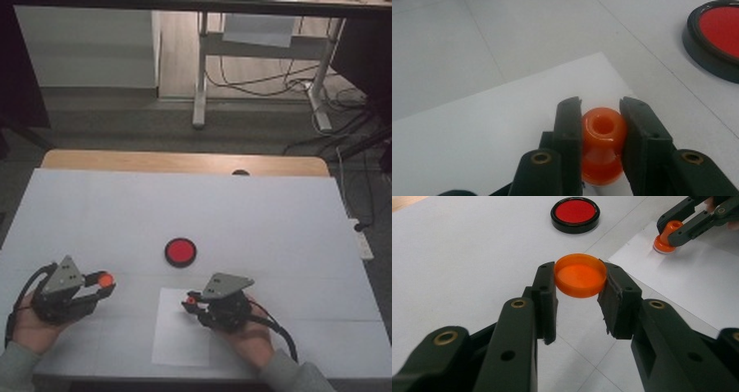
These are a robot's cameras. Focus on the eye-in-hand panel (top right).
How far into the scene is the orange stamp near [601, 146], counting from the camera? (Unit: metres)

~0.080 metres

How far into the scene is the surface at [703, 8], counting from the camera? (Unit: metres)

~0.166 metres

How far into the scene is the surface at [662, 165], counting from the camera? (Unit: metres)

~0.067 metres

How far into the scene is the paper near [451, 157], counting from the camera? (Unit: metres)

~0.121 metres

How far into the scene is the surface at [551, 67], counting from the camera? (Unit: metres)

~0.155 metres

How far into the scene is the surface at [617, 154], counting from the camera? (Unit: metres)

~0.085 metres

